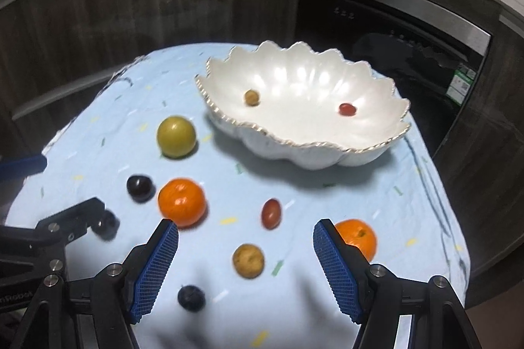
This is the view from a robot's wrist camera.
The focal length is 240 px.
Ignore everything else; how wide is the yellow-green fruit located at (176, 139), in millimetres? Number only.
46
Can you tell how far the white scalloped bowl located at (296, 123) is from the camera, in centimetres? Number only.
32.1
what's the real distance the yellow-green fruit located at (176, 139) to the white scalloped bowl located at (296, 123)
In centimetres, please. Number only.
16.3
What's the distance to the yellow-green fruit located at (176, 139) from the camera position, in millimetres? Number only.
258
